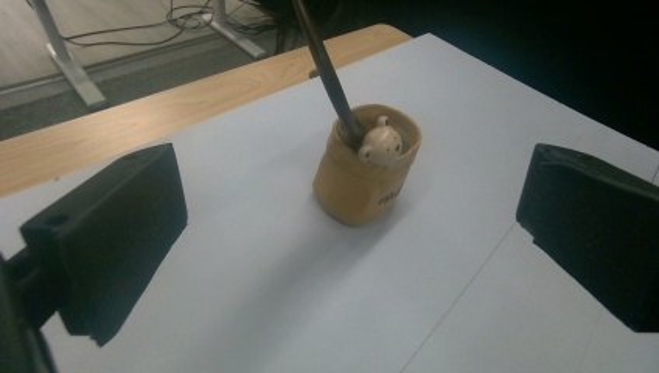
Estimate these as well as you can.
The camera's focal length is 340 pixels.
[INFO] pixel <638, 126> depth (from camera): 53 cm.
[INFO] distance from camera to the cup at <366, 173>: 25 cm.
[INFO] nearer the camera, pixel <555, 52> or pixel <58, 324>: Pixel <58, 324>.
